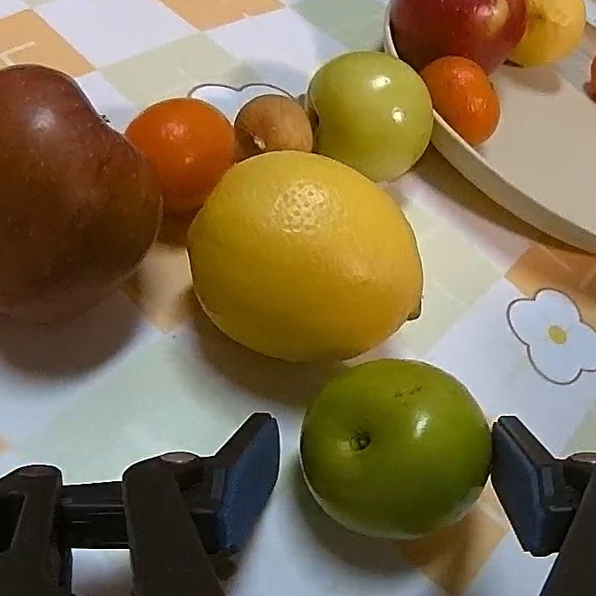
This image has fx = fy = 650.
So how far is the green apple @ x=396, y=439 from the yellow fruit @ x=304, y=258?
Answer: 4.7 cm.
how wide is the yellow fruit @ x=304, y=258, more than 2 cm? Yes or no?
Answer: Yes.
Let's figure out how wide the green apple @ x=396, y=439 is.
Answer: 4.1 cm.
